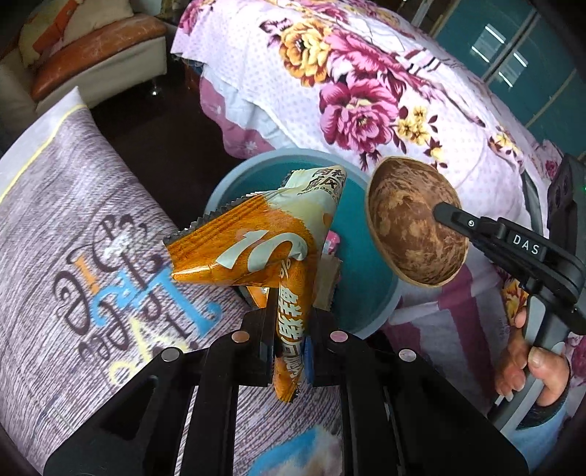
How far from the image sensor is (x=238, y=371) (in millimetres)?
62

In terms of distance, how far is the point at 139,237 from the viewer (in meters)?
0.136

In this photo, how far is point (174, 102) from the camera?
2.825 ft

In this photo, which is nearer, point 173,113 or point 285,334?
point 285,334

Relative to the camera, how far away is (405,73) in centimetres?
22.3

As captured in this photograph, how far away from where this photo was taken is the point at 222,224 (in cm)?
8.0

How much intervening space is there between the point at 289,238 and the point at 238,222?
0.84 inches

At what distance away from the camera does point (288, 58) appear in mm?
276

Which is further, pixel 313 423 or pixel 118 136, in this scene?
pixel 118 136

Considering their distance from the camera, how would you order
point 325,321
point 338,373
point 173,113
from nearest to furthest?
point 338,373 < point 325,321 < point 173,113

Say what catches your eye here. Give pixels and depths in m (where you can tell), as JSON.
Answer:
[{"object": "sofa", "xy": [92, 55]}, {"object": "teal bin", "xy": [366, 293], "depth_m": 0.295}, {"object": "floral sheet", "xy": [366, 73], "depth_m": 0.225}, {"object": "dark floor", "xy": [165, 147], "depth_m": 0.767}, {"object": "grey lettered cushion", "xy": [92, 238], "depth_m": 0.126}, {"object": "brown half coconut shell", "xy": [414, 227], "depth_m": 0.166}]

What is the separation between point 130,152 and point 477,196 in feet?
3.456

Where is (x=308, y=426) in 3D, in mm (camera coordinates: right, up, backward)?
(15, -131, -116)

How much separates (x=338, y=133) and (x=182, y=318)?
30.4cm

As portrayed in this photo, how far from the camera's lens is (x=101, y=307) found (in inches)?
4.46

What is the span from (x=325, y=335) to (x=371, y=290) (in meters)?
0.237

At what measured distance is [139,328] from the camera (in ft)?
0.382

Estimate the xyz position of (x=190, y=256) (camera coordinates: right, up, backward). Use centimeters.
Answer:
(-3.4, -0.6, -7.5)
